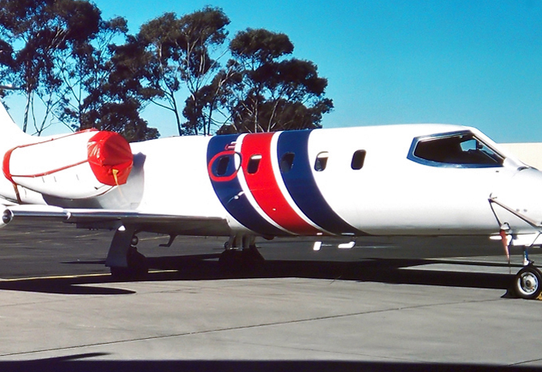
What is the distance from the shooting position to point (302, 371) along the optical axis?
7.16 m

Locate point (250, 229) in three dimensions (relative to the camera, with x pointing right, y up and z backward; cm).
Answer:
(-36, -76, -1506)

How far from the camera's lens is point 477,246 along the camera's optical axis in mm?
27399

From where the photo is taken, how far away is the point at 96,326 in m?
9.51

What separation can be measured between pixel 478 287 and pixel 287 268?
4.71 m

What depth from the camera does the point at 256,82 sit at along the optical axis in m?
56.7

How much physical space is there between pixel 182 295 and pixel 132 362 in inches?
211

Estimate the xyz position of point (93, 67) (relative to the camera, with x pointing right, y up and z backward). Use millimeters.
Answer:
(-10838, 7277, -52113)

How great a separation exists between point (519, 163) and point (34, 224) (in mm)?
33453

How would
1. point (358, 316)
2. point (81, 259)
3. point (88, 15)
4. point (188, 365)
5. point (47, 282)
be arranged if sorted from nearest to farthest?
1. point (188, 365)
2. point (358, 316)
3. point (47, 282)
4. point (81, 259)
5. point (88, 15)

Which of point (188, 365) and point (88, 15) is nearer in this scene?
point (188, 365)

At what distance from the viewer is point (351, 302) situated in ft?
39.3

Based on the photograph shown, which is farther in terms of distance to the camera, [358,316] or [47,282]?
[47,282]

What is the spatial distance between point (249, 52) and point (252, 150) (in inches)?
1661

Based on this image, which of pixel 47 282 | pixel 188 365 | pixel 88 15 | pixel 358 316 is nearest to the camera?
pixel 188 365

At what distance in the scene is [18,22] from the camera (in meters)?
48.4

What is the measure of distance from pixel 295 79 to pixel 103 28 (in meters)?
13.4

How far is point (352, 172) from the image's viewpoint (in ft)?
44.3

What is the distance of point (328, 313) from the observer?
10.8 m

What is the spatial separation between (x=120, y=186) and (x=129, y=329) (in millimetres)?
7030

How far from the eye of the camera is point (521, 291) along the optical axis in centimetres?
1241

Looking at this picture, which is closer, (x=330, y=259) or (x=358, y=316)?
(x=358, y=316)

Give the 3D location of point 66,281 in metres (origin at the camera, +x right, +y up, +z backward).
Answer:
(-3.53, -1.65, -14.64)
